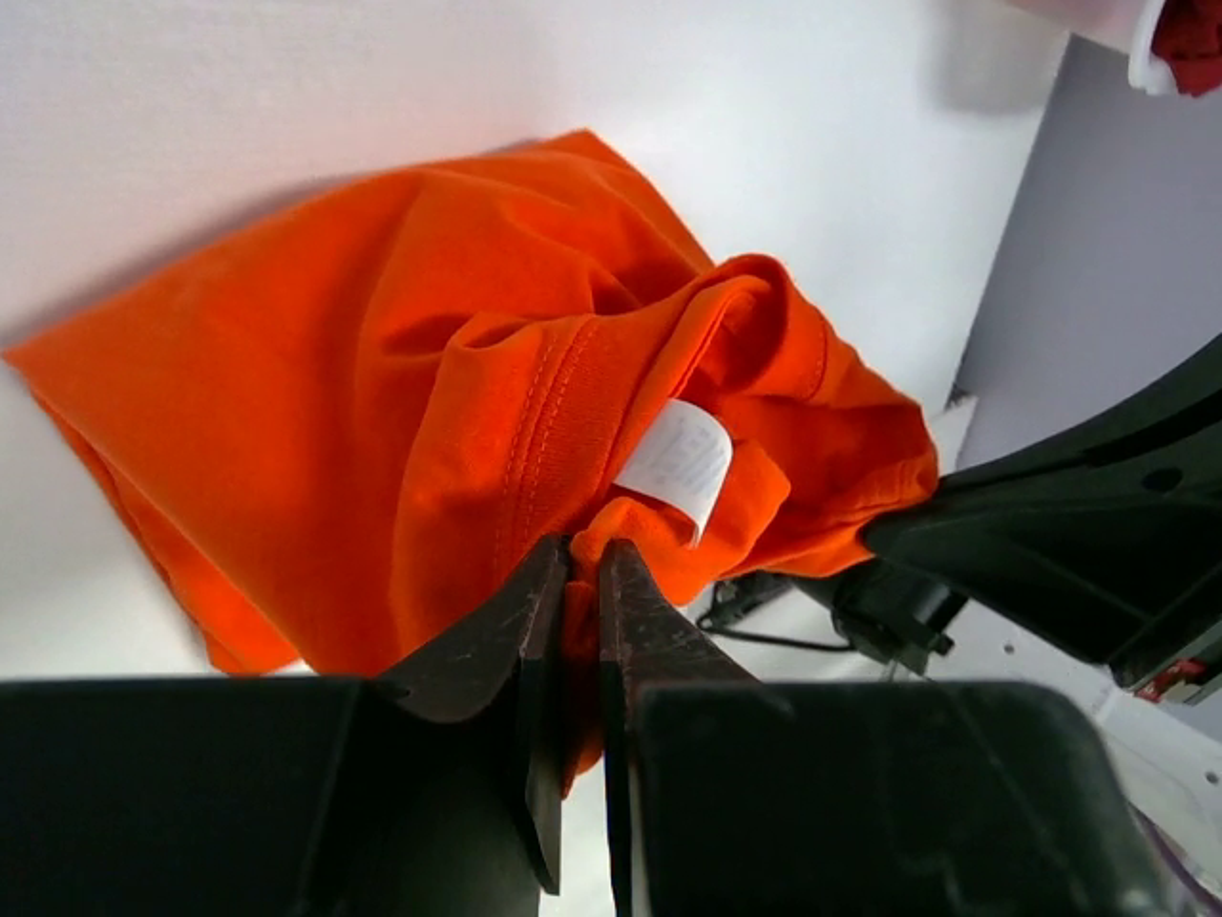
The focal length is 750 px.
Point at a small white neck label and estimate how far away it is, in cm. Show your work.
Position in the image: (678, 465)
Edge pixels: (644, 435), (719, 492)
Apparent span = sqrt((719 - 644)^2 + (492 - 435)^2) = 94 px
Real span: about 2.0 cm
Depth = focal length * real span / apparent span = 750 * 2.0 / 94 = 16.0 cm
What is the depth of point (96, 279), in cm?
21.8
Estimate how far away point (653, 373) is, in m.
0.17
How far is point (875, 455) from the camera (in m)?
0.23
